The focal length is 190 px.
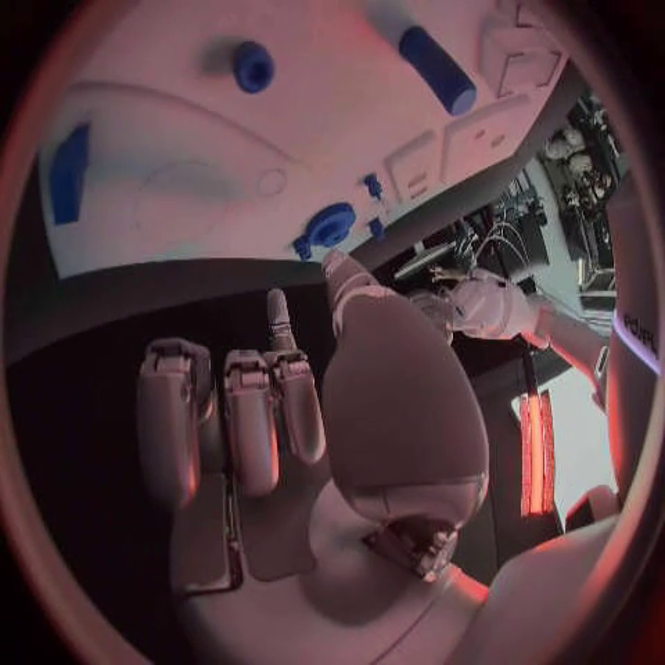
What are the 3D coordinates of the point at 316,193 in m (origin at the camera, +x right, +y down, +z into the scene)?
(-0.011, -0.102, 0.151)

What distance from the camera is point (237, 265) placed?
0.20 m

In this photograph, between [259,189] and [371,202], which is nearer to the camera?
[259,189]

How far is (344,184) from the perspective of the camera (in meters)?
0.16

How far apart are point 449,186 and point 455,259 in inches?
57.46

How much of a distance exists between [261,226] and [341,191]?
0.272 ft

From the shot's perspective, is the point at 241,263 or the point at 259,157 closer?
the point at 259,157

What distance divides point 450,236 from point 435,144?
57.38 inches

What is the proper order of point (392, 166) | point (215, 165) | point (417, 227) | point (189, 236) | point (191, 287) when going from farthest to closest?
1. point (417, 227)
2. point (191, 287)
3. point (392, 166)
4. point (189, 236)
5. point (215, 165)

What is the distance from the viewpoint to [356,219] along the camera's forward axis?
0.23 m

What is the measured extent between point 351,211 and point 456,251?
1.53 meters

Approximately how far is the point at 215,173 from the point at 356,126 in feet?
0.31

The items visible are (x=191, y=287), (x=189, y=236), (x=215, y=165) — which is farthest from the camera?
(x=191, y=287)

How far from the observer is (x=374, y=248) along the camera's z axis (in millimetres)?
414

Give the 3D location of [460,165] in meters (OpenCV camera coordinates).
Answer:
(0.170, -0.173, 0.166)

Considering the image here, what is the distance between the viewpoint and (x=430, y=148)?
0.13 metres

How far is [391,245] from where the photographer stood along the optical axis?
0.46m

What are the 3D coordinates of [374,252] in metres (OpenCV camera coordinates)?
(0.119, -0.165, 0.452)

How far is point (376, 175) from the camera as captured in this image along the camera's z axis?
15.8cm

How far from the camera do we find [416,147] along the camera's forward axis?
0.12 meters

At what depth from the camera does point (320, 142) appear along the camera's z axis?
0.324ft

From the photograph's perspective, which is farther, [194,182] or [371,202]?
[371,202]

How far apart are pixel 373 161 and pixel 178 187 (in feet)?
0.50
